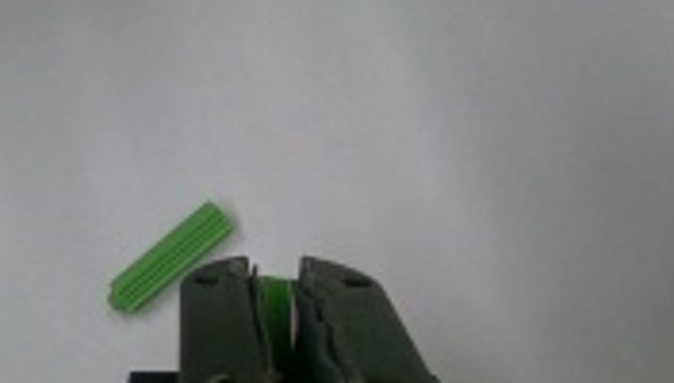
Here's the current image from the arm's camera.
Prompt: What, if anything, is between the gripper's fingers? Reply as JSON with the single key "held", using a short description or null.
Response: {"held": "green object"}

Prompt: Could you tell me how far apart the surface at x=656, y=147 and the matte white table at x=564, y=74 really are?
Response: In the real scene, the surface at x=656, y=147 and the matte white table at x=564, y=74 are separated by 2.0 centimeters, point to point.

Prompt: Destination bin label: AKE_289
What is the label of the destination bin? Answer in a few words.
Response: AKE_289

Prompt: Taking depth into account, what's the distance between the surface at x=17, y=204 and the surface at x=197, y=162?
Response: The straight-line distance between the surface at x=17, y=204 and the surface at x=197, y=162 is 3.6 centimeters.

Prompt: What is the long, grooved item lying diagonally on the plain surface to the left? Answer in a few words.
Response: a ribbed peg or stick

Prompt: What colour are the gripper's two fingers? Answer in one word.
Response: Black

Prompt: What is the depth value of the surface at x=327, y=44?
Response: Along the camera's viewing axis, the surface at x=327, y=44 is 16.6 centimeters out.

